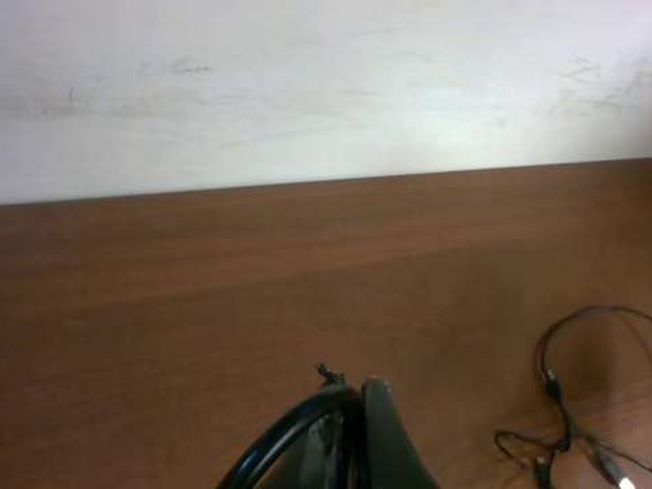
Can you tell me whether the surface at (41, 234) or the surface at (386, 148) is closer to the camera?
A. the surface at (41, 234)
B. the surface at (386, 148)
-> A.
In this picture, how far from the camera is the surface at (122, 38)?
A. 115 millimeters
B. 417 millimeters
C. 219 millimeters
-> B.
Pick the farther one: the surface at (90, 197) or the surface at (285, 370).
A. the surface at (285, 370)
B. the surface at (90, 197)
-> B.
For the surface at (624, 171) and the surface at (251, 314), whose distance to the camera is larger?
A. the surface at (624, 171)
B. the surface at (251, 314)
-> A.
